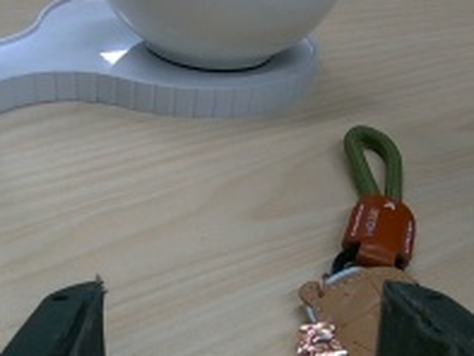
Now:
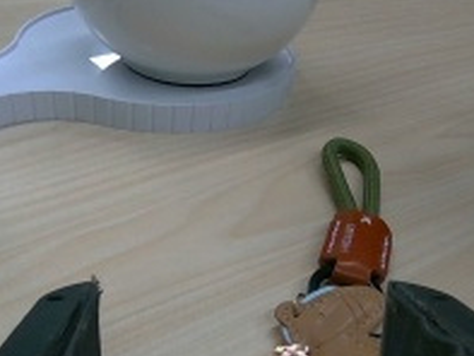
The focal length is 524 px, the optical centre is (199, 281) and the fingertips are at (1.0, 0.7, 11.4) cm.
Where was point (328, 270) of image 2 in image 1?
[352, 253]
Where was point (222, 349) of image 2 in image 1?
[246, 327]
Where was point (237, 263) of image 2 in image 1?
[260, 244]
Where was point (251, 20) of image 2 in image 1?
[277, 5]
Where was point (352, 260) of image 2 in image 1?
[376, 244]
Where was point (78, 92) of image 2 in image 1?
[100, 73]
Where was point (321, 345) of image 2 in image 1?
[346, 324]
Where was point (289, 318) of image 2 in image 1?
[314, 298]
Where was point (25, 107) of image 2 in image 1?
[47, 86]
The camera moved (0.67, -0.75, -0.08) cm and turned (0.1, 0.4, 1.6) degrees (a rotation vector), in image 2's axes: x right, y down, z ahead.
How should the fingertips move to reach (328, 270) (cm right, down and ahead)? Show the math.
In image 1: (352, 253)
Lens distortion: small
Without the rotation = (352, 253) rotated by (-0.1, -0.4, -1.6) degrees = (347, 250)
Disparity in y = 250 - 270 = -20 px
Pixels from centre = 250 - 281 = -31 px
Depth = (focal length * move down - pixels from centre * move ahead) / disparity = (524 * (-0.75) - (-31) * (-0.08)) / (-20) = (-393 - 2.48) / (-20) = -395.48 / (-20) = 19.8 cm
Right of the camera = (x - centre x) * depth / focal length = (328 - 199) * 19.8 / 524 = 4.9 cm
Down from the camera = (y - centre y) * depth / focal length = (270 - 281) * 19.8 / 524 = -0.4 cm
From the fingertips = (right, down, depth) - fingertips = (4.9, -0.4, 19.8) - (1.0, 0.7, 11.4) = (3.9, -1.1, 8.4) cm
Is that point where the fingertips would close? no
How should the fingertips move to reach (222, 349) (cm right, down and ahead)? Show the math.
In image 1: (246, 327)
Lens distortion: small
Without the rotation = (246, 327) rotated by (-0.1, -0.4, -1.6) degrees = (244, 327)
Disparity in x = 244 - 222 = 22 px
Pixels from centre = 244 - 199 = 45 px
Depth = (focal length * move right - pixels from centre * move ahead) / disparity = (524 * 0.67 - 45 * (-0.08)) / 22 = (351.08 - (-3.6)) / 22 = 354.68 / 22 = 16.1 cm
Right of the camera = (x - centre x) * depth / focal length = (222 - 199) * 16.1 / 524 = 0.7 cm
Down from the camera = (y - centre y) * depth / focal length = (349 - 281) * 16.1 / 524 = 2.1 cm
From the fingertips = (right, down, depth) - fingertips = (0.7, 2.1, 16.1) - (1.0, 0.7, 11.4) = (-0.3, 1.4, 4.7) cm
Is that point where the fingertips would close? no
